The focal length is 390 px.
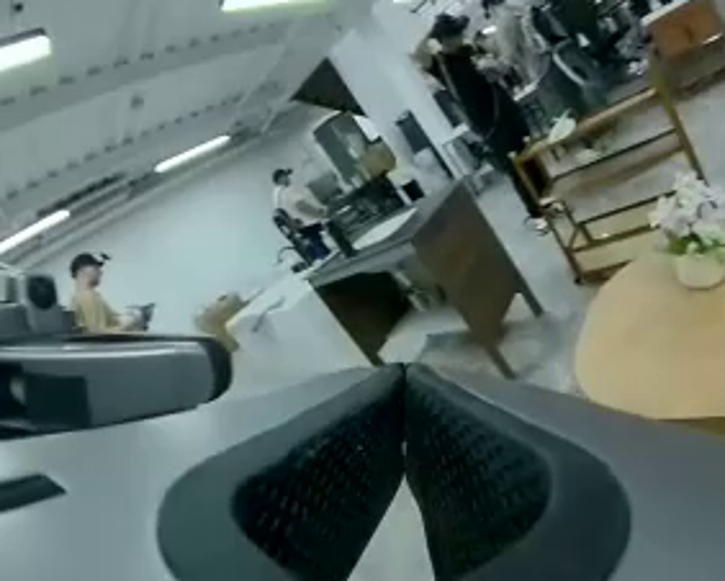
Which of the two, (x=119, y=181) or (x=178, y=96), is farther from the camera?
(x=119, y=181)

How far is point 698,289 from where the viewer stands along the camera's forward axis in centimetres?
64.2

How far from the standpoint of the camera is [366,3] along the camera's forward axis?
3663mm

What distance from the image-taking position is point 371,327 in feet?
6.874

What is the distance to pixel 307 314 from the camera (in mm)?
2781

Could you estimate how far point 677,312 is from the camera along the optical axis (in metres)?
0.649

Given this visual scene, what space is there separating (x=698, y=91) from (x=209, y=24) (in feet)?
14.007

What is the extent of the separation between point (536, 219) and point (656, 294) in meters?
2.023

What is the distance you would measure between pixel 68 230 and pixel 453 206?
4908 millimetres

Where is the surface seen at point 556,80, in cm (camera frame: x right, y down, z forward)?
(153.4, -159.2, 250.4)

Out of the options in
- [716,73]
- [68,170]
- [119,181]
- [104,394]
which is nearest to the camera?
[104,394]

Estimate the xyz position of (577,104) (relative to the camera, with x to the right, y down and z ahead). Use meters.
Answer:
(1.712, -1.412, 2.540)

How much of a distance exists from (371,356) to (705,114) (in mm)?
2716

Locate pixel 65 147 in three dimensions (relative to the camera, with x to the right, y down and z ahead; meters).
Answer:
(-2.871, -1.157, 3.117)

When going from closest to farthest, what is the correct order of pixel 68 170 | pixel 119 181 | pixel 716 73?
pixel 716 73, pixel 68 170, pixel 119 181

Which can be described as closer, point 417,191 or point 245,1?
point 245,1

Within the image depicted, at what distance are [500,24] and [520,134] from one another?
0.990 m

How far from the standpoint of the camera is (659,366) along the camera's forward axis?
605mm

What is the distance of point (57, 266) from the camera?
4341mm

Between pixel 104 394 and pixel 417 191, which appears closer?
pixel 104 394

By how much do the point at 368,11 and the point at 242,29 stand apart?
5.059 feet

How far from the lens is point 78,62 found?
2245mm

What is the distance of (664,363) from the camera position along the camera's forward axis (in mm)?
600
